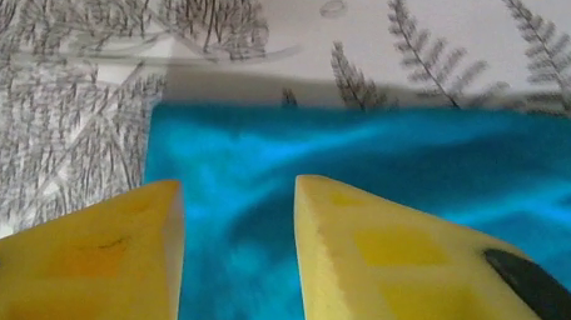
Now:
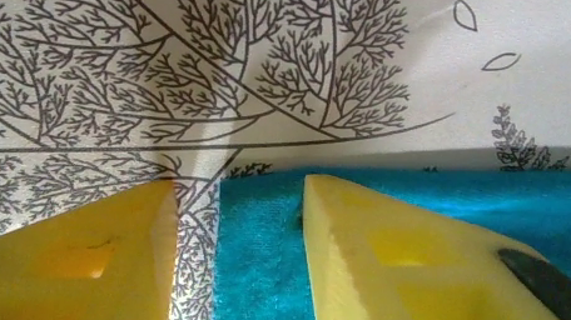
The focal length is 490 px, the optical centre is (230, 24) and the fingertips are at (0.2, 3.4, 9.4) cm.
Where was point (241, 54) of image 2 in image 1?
out of view
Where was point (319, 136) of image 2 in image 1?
[203, 55]
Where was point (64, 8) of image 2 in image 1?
out of view
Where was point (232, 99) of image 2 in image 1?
[139, 19]
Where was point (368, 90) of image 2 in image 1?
[239, 20]
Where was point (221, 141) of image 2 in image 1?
[129, 53]
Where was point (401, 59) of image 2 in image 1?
out of view
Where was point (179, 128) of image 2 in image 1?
[98, 39]
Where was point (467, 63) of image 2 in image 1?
[308, 6]
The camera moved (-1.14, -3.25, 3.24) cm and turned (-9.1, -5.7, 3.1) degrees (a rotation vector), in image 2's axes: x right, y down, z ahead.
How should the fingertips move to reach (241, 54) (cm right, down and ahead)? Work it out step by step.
Match in image 1: out of view, so can't triangulate
Depth by eye ≈ 8.3 cm
Right of the camera = (x - centre x) × depth / focal length = (241 - 230) × 8.3 / 490 = 0.2 cm
Down from the camera = (y - centre y) × depth / focal length = (54 - 24) × 8.3 / 490 = 0.5 cm
Offset = (right, down, depth) - fingertips = (0.2, 0.5, 8.3) - (0.2, 3.4, 9.4) = (0.0, -2.9, -1.1) cm
Would closing now pinch that exact spot? no
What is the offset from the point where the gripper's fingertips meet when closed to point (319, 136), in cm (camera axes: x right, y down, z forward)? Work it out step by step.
Match in image 1: (203, 55)
Lens distortion: small
Without the rotation = (203, 55) rotated by (9.1, 5.7, -3.1) degrees = (251, -23)
Parallax in y = -23 - 136 = -159 px
Pixels from centre = -23 - 24 = -47 px
Depth = (focal length × move down - pixels from centre × move ahead) / parallax = (490 × (-3.25) - (-47) × 3.24) / (-159) = (-1592.5 - (-152.28)) / (-159) = -1440.22 / (-159) = 9.1 cm
Right of the camera = (x - centre x) × depth / focal length = (319 - 230) × 9.1 / 490 = 1.7 cm
Down from the camera = (y - centre y) × depth / focal length = (136 - 24) × 9.1 / 490 = 2.1 cm
Offset = (right, down, depth) - fingertips = (1.7, 2.1, 9.1) - (0.2, 3.4, 9.4) = (1.5, -1.3, -0.3) cm
Would closing now pinch that exact spot? maybe
